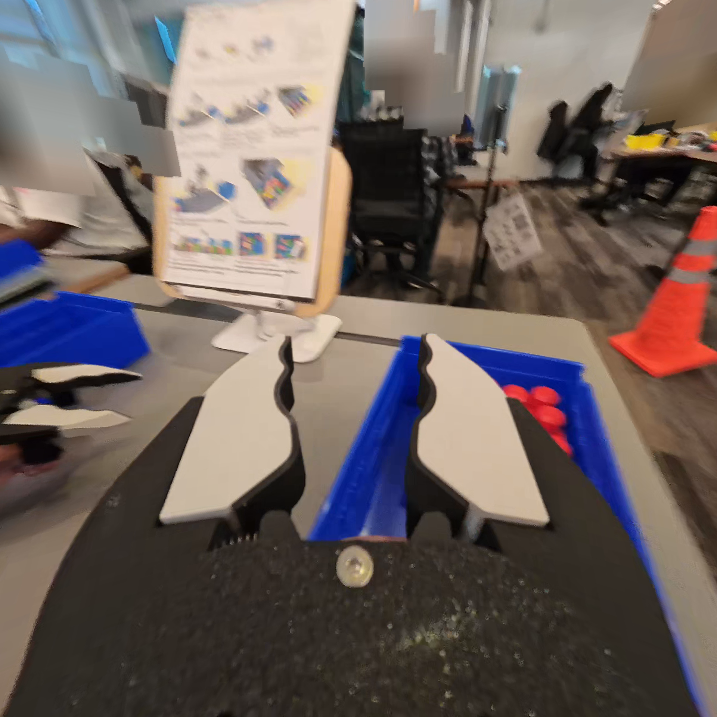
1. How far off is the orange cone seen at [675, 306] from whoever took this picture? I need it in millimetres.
Estimated at 1333 millimetres.
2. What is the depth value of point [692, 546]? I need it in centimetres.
Point [692, 546] sits about 28.2 centimetres away.
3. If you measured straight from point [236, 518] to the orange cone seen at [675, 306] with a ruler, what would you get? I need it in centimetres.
approx 193.1 centimetres
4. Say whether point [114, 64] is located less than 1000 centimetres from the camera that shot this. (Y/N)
Y
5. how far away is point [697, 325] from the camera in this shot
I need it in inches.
Looks like 53.6 inches.
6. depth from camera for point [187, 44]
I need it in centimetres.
I'd estimate 47.4 centimetres.
